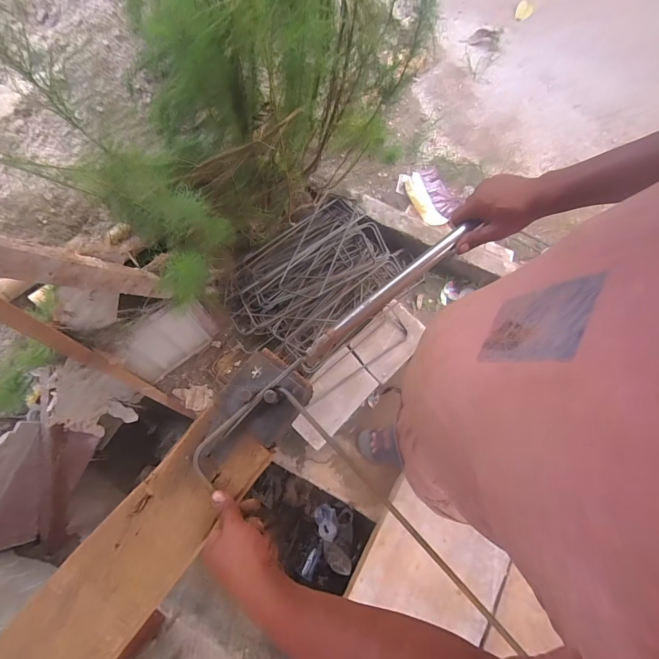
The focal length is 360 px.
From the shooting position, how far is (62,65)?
91.6cm

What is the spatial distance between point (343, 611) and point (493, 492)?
218 mm

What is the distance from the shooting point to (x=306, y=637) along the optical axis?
1.071ft

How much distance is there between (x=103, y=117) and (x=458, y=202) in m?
1.283

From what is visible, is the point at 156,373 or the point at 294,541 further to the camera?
the point at 294,541

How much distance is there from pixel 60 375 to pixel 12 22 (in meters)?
1.294

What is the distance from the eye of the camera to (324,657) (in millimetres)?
317

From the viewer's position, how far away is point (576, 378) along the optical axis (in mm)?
215

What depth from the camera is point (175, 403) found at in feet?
4.317

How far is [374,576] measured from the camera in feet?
4.174

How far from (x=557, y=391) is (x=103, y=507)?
1.673 metres

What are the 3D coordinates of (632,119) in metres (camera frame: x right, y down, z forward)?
(1.293, -0.899, 1.521)

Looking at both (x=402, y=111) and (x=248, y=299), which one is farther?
(x=402, y=111)

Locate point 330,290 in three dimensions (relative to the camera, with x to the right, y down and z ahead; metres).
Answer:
(0.005, -0.146, 1.309)

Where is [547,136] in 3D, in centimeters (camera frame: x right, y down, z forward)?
(95.7, -85.1, 156.5)

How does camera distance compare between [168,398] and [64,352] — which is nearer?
[64,352]

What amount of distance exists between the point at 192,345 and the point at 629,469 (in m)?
1.298

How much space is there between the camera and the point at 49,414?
97.2cm

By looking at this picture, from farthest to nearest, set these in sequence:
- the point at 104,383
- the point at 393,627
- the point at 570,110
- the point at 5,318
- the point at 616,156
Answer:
1. the point at 570,110
2. the point at 104,383
3. the point at 5,318
4. the point at 616,156
5. the point at 393,627

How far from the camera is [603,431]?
0.622ft

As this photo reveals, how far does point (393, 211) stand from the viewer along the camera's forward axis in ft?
4.708

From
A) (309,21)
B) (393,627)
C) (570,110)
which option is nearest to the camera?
(393,627)

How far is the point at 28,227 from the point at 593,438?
1.228 m
